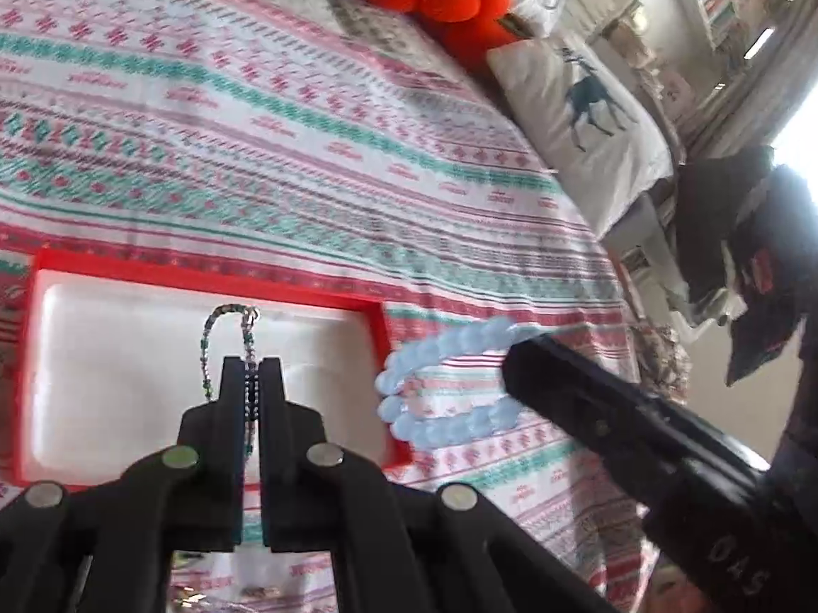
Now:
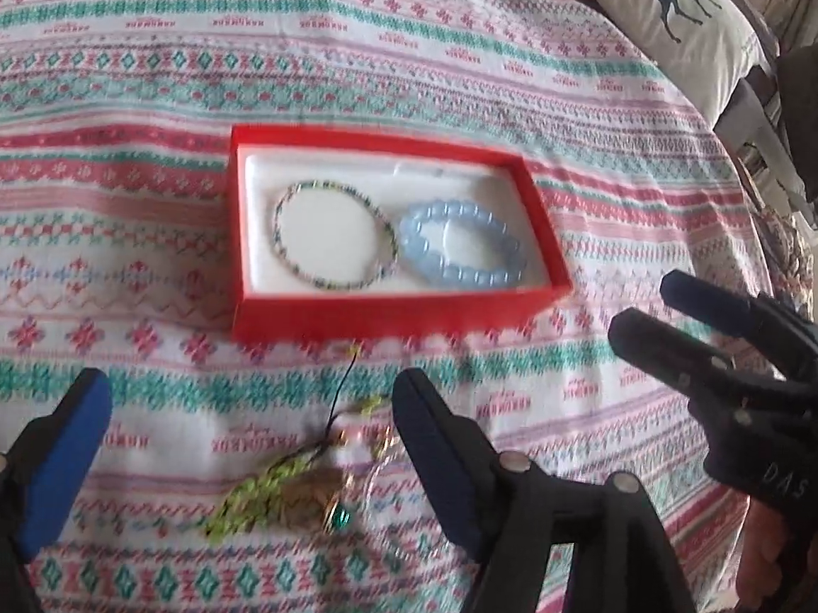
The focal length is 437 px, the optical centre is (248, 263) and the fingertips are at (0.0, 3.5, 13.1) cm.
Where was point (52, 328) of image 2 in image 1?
out of view
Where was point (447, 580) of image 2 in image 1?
out of view
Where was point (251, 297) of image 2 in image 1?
[29, 469]
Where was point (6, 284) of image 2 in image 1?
out of view
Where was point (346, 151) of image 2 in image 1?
[171, 287]
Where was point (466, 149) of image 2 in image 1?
[318, 289]
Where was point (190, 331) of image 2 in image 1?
out of view
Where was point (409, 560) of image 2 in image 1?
out of view
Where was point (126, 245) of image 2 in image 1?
out of view
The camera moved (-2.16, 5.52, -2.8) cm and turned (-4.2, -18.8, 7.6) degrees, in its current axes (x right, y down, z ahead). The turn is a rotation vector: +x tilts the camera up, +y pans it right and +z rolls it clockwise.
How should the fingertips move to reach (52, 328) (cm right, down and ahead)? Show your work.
Same point in image 1: out of view, so can't triangulate
Depth by eye ≈ 18.4 cm
Right of the camera ≈ -9.0 cm
Down from the camera ≈ 3.0 cm
Offset = (right, down, depth) − fingertips = (-9.0, 3.0, 18.4) − (0.0, 3.5, 13.1) = (-9.0, -0.5, 5.3) cm
Is that point where the fingertips would close? no
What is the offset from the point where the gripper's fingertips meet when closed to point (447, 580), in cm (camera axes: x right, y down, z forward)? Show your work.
Same point in image 1: out of view, so can't triangulate
Depth by eye ≈ 15.5 cm
Right of the camera ≈ 9.8 cm
Down from the camera ≈ 15.6 cm
Offset = (right, down, depth) − fingertips = (9.8, 15.6, 15.5) − (0.0, 3.5, 13.1) = (9.8, 12.1, 2.4) cm
Is that point where the fingertips would close? no
